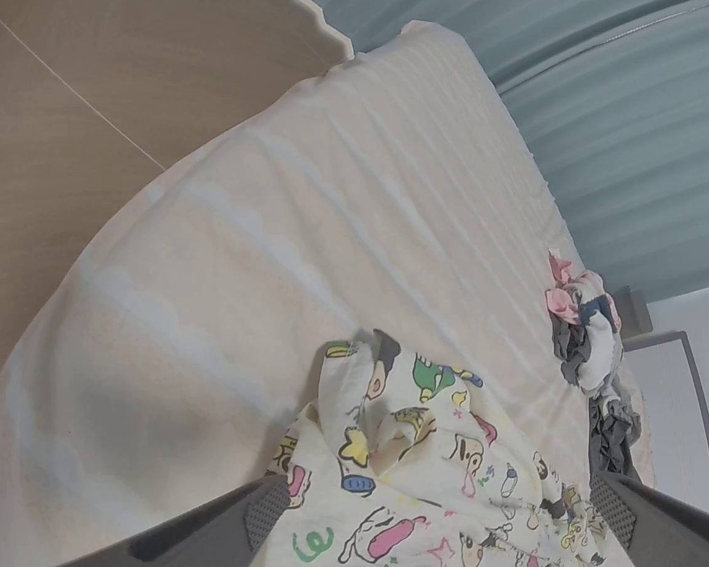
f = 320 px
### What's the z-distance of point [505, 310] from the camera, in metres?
0.41

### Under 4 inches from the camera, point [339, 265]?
no

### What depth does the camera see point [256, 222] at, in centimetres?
21

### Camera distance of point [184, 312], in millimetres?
159

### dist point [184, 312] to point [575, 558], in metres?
0.53

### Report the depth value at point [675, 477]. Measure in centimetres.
88

